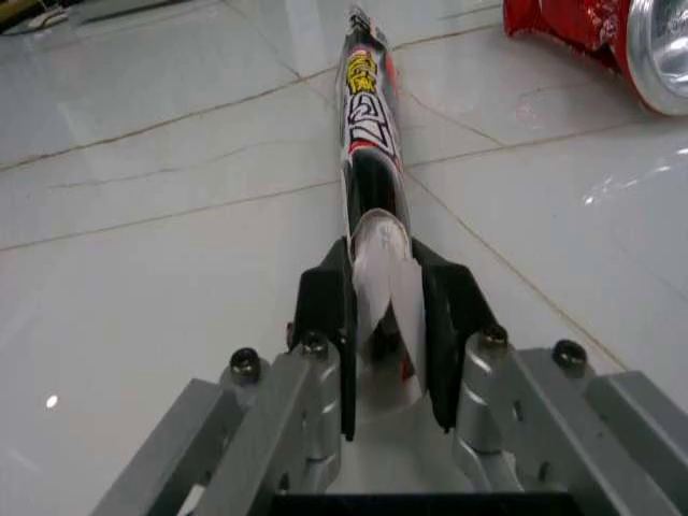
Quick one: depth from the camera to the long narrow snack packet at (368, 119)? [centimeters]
That's 14.4 centimeters.

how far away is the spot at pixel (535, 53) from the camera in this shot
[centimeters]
Approximately 20.5 centimeters.

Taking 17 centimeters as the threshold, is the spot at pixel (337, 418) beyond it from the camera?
no

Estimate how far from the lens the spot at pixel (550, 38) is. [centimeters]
About 20.1 centimeters from the camera.

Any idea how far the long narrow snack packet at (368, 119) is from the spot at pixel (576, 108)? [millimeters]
Around 107 millimeters, point to point.

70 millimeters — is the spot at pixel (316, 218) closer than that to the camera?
no

